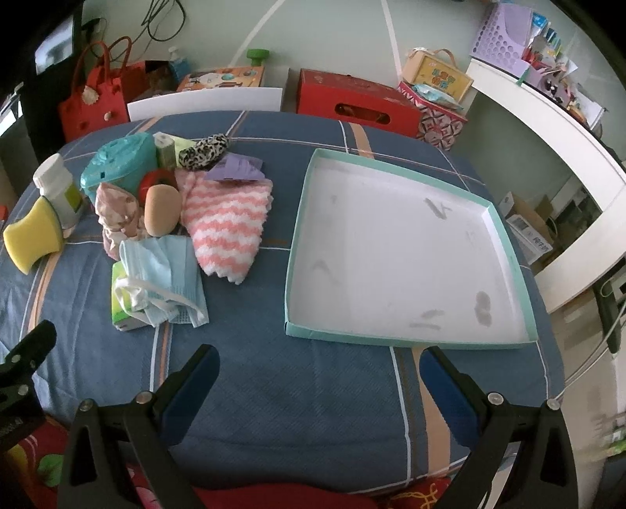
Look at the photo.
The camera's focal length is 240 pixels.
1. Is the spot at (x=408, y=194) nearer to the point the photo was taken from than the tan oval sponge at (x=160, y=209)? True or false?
false
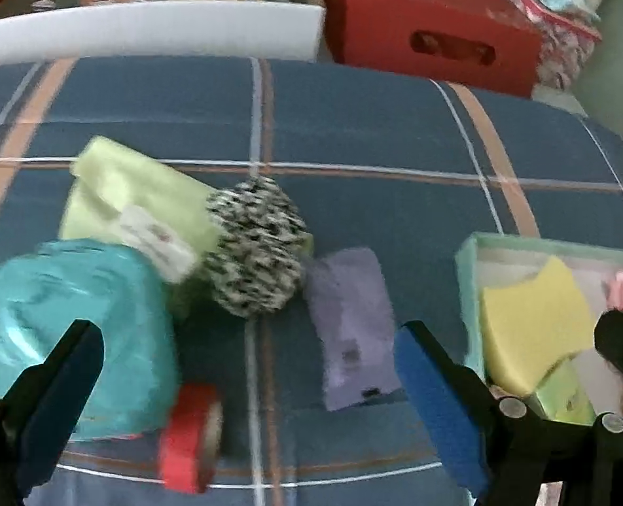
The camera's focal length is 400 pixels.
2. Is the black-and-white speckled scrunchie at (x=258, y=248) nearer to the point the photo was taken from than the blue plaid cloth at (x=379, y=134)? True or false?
true
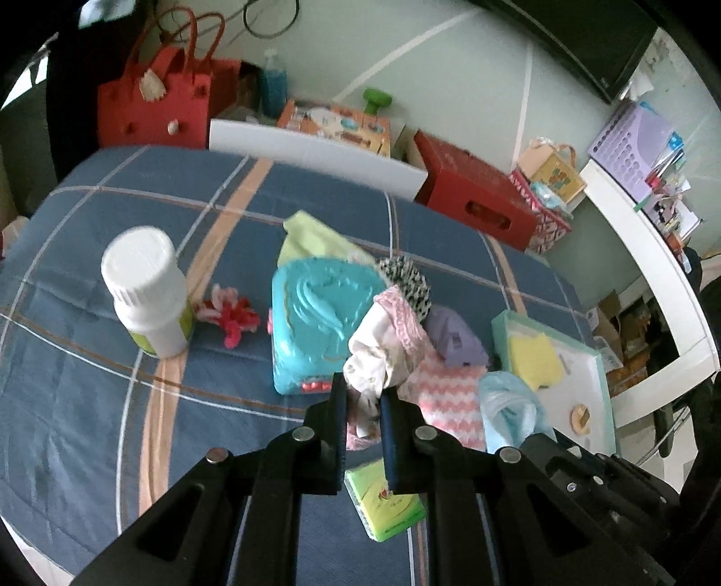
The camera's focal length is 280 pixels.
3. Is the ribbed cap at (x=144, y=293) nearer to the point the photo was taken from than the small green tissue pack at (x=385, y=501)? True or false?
true
